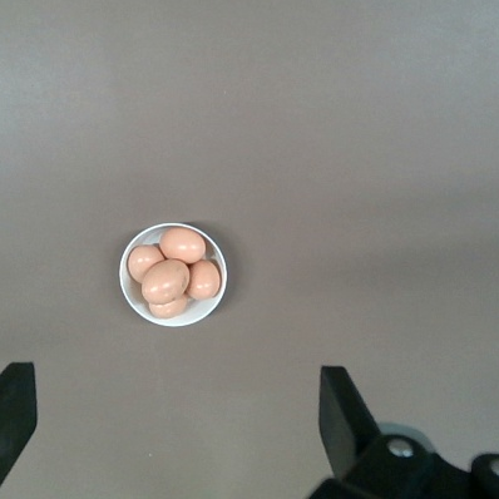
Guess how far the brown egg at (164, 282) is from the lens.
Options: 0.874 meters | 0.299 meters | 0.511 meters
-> 0.511 meters
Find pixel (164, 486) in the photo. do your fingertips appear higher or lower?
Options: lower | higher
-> higher
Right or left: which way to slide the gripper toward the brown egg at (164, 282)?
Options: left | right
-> left
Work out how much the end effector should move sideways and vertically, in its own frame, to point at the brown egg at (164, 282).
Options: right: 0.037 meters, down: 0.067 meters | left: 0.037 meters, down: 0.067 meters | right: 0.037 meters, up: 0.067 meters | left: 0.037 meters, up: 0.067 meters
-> left: 0.037 meters, down: 0.067 meters
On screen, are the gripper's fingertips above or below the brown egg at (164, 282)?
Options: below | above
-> below
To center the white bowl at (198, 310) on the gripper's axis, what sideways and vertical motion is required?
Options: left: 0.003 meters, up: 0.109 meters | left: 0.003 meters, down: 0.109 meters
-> left: 0.003 meters, down: 0.109 meters
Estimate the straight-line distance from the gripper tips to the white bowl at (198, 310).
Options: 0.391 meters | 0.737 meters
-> 0.391 meters
